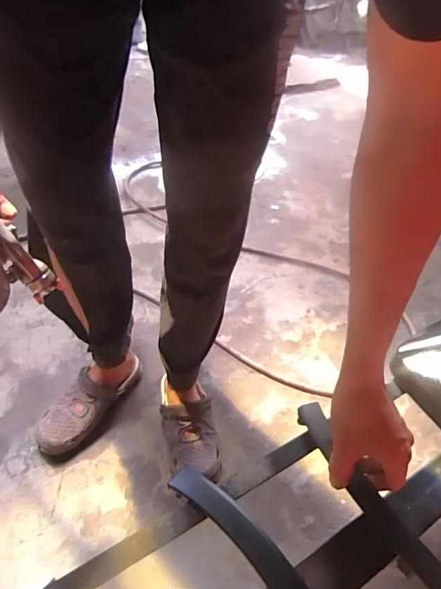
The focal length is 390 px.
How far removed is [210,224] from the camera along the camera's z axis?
539 mm

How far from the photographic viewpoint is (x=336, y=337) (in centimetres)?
100.6

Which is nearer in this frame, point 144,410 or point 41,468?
point 41,468

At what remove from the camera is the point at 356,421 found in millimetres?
374

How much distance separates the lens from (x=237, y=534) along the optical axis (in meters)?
0.361

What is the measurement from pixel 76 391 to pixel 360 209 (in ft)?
2.287

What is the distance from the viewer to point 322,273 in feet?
3.885

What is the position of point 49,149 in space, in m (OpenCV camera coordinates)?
(-0.216, -0.182, 0.523)

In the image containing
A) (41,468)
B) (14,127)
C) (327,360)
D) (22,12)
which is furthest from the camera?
(327,360)

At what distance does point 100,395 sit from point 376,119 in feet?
2.304

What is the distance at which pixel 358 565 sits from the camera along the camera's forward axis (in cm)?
36.1

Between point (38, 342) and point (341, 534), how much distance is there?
0.809 meters

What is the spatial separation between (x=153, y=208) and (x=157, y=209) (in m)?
0.012

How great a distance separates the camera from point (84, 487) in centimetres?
71.4

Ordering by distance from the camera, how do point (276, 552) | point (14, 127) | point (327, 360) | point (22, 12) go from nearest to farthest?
1. point (276, 552)
2. point (22, 12)
3. point (14, 127)
4. point (327, 360)

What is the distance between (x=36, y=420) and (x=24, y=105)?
22.53 inches

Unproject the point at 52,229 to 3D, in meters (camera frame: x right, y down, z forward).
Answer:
(-0.243, -0.092, 0.586)

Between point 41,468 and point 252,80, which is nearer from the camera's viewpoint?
point 252,80

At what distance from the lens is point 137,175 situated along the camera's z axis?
1534mm

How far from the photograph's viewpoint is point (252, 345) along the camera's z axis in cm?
98.3

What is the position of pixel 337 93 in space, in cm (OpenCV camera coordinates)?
(61.1, -103.1, 209.3)

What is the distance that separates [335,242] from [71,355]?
89.4cm
